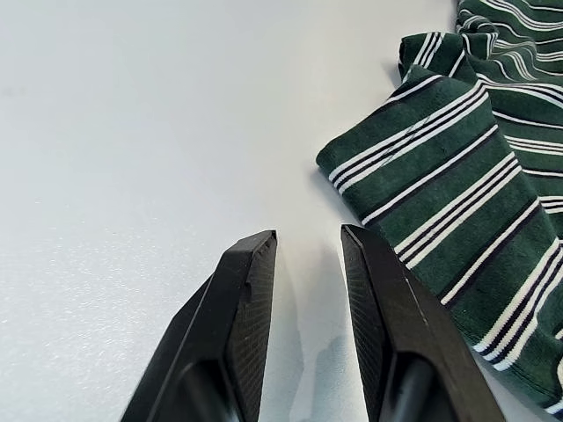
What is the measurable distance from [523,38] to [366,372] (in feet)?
0.97

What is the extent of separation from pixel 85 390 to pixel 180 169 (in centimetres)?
8.9

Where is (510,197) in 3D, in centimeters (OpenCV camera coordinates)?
(11.1, -1.4, 13.4)

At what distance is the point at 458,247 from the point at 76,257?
159 millimetres

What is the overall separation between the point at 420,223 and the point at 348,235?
0.06 metres

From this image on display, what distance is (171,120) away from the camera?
0.426 ft

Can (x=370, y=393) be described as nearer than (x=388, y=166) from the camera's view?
Yes

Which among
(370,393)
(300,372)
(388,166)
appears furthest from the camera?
(388,166)

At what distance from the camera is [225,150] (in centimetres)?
12.9

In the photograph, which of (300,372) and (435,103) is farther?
(435,103)

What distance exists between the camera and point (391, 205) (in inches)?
4.92

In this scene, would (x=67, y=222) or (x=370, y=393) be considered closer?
(x=370, y=393)

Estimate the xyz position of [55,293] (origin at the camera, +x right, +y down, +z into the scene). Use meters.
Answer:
(-0.085, 0.024, 0.096)

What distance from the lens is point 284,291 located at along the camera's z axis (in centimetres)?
10.8

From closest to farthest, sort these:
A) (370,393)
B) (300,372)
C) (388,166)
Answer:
(370,393), (300,372), (388,166)

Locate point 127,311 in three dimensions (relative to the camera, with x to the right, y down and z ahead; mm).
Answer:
(-59, 31, 97)

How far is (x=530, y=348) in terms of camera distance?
0.334ft

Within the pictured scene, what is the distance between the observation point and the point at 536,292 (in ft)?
0.37

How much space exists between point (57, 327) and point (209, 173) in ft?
0.26

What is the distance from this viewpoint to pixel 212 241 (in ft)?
0.37

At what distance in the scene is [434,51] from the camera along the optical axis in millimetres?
165

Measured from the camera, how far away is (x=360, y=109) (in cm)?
15.9

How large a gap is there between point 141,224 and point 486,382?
119 mm
